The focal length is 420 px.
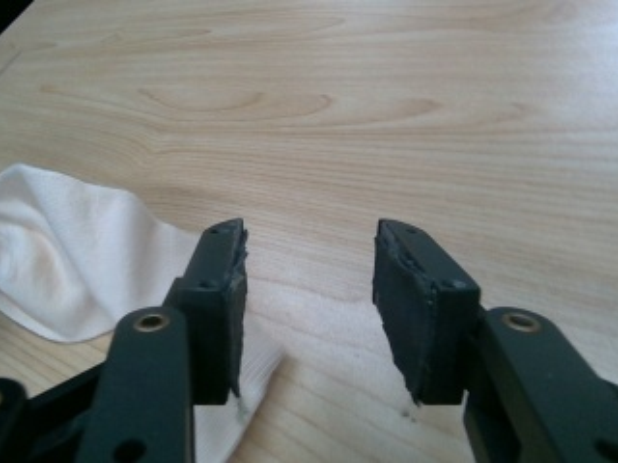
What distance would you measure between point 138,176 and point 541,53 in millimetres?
199

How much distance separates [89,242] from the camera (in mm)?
163

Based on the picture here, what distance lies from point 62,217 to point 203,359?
12.5 cm

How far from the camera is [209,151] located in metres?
0.214

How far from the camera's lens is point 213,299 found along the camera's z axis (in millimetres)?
72

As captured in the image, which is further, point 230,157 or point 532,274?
point 230,157

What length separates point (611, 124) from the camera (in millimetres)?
155

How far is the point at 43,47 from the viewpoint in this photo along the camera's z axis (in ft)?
1.185

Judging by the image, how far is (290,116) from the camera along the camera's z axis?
20.8cm

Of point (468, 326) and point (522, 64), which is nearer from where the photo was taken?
point (468, 326)

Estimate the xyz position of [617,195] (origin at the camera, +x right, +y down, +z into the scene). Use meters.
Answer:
(0.098, -0.011, 0.141)

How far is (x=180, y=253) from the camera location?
0.558ft

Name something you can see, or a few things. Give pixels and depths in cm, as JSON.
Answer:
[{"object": "sock", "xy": [76, 251], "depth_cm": 16.7}]

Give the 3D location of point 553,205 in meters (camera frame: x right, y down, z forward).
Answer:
(0.081, -0.009, 0.146)

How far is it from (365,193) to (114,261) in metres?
0.104

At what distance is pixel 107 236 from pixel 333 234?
0.296 feet

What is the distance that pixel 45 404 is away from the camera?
0.059 metres
